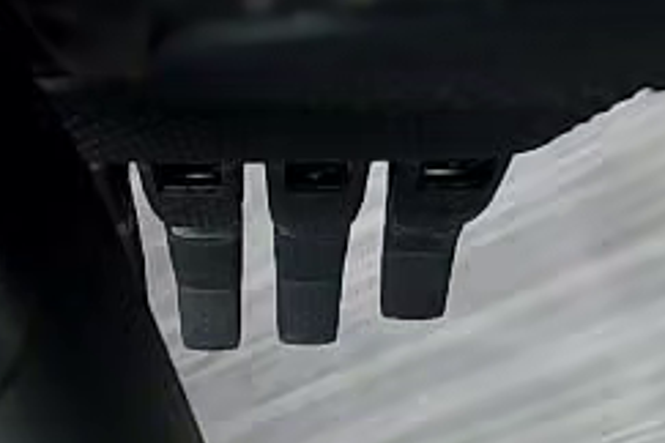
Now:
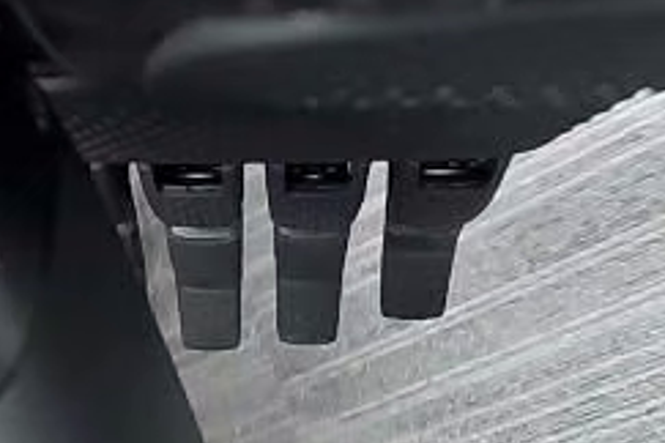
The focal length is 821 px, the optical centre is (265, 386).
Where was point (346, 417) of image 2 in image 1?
out of view
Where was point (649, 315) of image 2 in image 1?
out of view
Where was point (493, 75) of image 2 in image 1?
on the gripper
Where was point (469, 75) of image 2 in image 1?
on the gripper
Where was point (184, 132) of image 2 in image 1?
on the gripper
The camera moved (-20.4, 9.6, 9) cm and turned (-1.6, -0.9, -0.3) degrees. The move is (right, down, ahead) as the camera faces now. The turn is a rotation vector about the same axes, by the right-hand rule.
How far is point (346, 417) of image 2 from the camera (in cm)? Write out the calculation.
Match in image 1: out of view, so can't triangulate
Depth by eye ~ 66.1 cm
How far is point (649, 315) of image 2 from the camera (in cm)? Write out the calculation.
Match in image 1: out of view, so can't triangulate
Depth by eye ~ 55.9 cm
